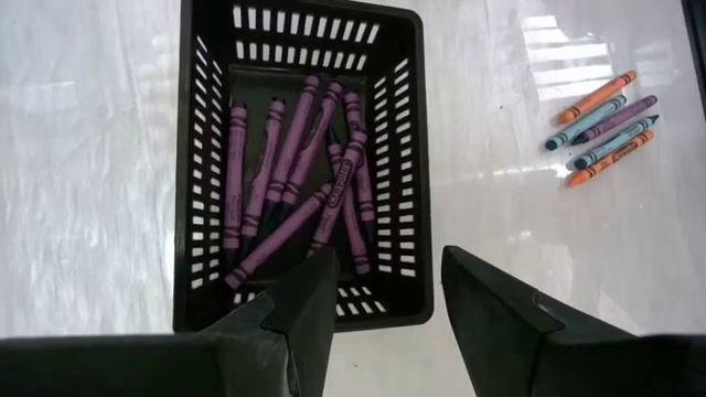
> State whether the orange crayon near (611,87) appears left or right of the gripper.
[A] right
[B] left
[A] right
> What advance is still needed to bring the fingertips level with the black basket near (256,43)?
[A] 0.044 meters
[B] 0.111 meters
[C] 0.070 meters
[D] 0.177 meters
[B] 0.111 meters
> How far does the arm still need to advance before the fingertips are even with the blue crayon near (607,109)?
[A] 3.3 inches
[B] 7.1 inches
[B] 7.1 inches
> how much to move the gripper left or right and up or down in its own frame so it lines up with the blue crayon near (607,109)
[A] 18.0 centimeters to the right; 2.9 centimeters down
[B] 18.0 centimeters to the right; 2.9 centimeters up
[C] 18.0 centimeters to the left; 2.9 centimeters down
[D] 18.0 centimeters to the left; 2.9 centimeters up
[B] 18.0 centimeters to the right; 2.9 centimeters up
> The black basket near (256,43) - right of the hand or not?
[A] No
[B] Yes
[A] No
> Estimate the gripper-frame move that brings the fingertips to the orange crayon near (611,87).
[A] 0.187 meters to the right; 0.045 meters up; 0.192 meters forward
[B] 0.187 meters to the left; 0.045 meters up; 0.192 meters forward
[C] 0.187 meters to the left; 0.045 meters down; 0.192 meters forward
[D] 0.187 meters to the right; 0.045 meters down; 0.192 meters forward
[A] 0.187 meters to the right; 0.045 meters up; 0.192 meters forward
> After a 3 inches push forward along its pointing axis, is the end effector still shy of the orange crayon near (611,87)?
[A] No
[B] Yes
[B] Yes
